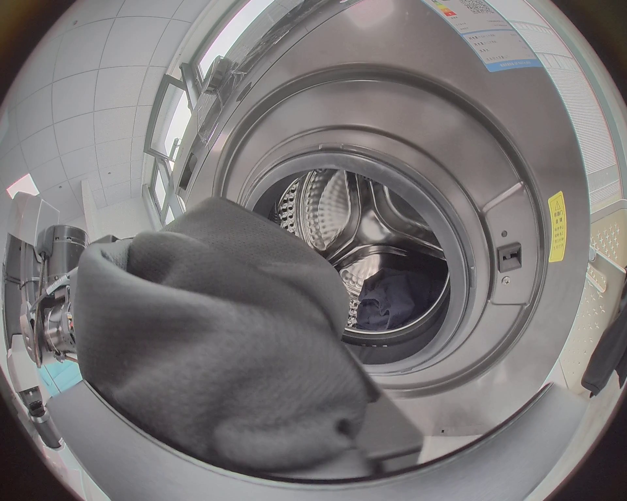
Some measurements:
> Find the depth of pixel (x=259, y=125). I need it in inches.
6.4 inches.
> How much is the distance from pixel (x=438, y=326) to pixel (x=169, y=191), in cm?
332.2 centimetres.
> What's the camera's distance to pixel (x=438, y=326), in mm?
167 millimetres.
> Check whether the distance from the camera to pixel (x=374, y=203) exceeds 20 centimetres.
Yes.
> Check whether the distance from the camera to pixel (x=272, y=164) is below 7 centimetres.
No.
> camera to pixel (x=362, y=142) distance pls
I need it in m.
0.122 metres.
